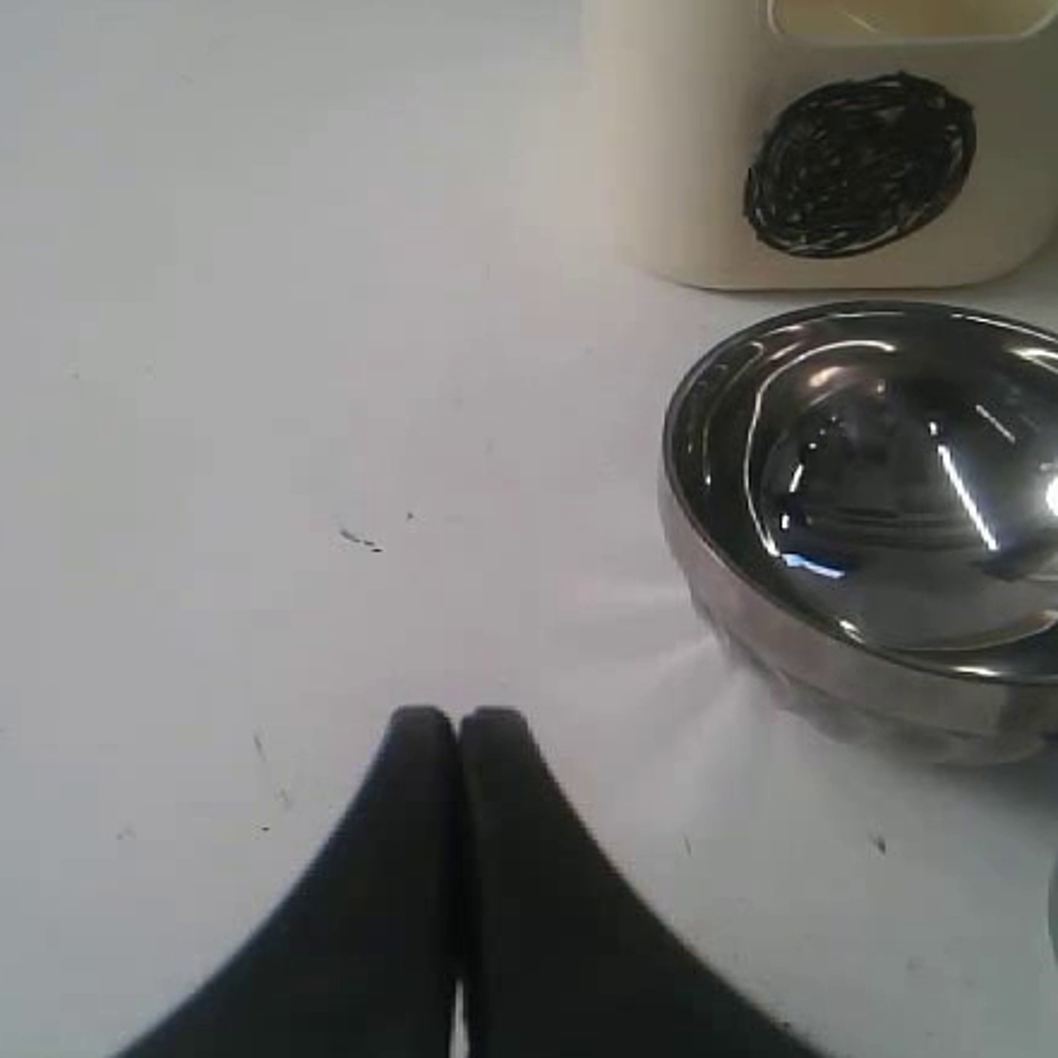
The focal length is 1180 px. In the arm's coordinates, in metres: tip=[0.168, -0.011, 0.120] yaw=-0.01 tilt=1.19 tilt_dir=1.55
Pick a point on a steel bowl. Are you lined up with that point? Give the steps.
Steel bowl: at (936, 521)
Spot straight below the gripper: below the image
Offset right in the image ≈ 0.110 m
Offset up in the image ≈ 0.120 m
Image right, in the arm's axes = (cos(yaw), sin(yaw)) = (cos(-0.01), sin(-0.01)) = (1.000, -0.010)
Image up, in the arm's axes = (-sin(yaw), cos(yaw)) = (0.010, 1.000)
Move = offset right * image right + offset up * image up = 0.110 * (1.000, -0.010) + 0.120 * (0.010, 1.000) = (0.111, 0.119) m
Target = tip + move = (0.168, -0.011) + (0.111, 0.119) = (0.279, 0.108) m
Length of the move = sqrt(0.111^2 + 0.119^2) = 0.163 m
Lined up (within 0.02 m)? 0.163 >= 0.02, so no
